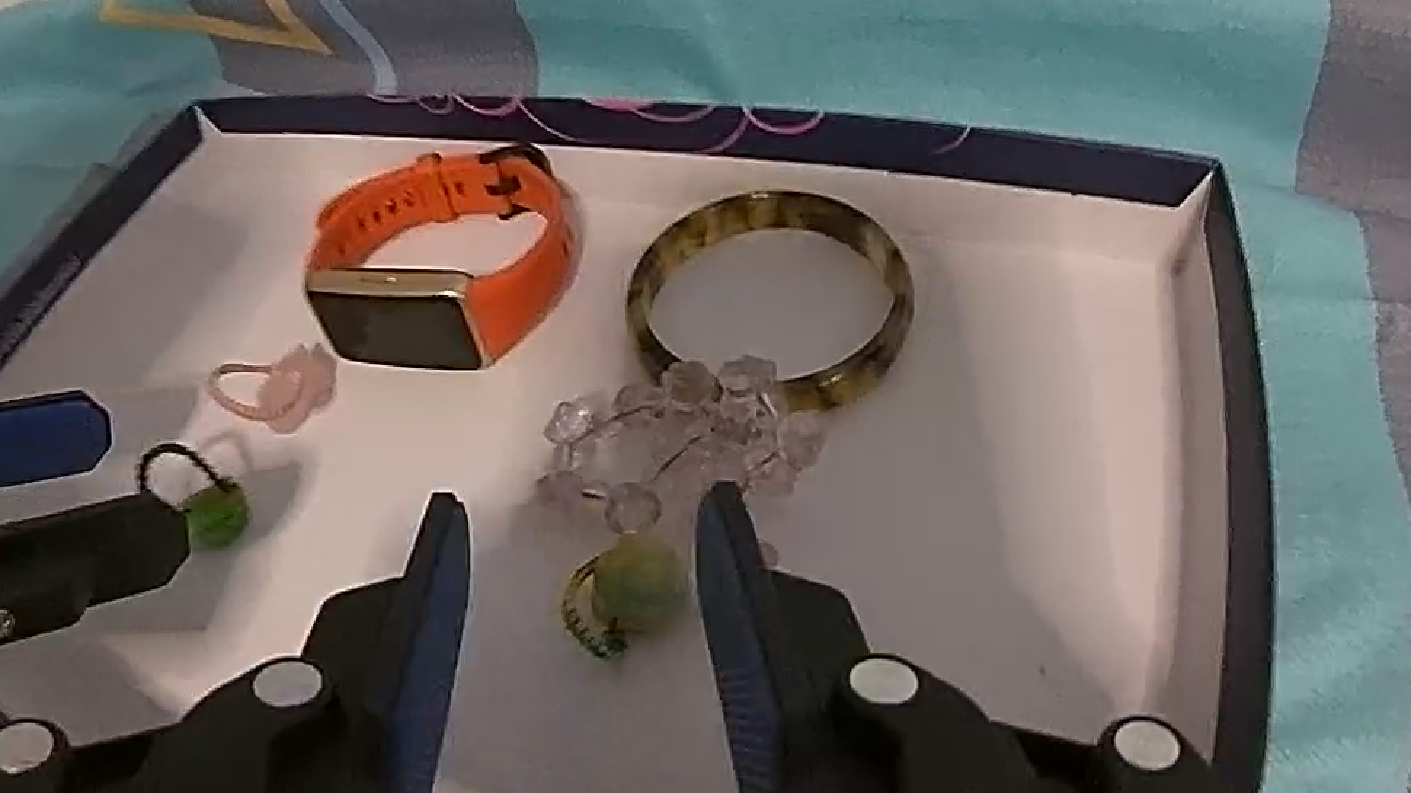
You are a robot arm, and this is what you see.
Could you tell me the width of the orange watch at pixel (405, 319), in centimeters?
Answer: About 6 centimeters across.
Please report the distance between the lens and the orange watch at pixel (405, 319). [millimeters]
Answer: Estimated at 193 millimeters.
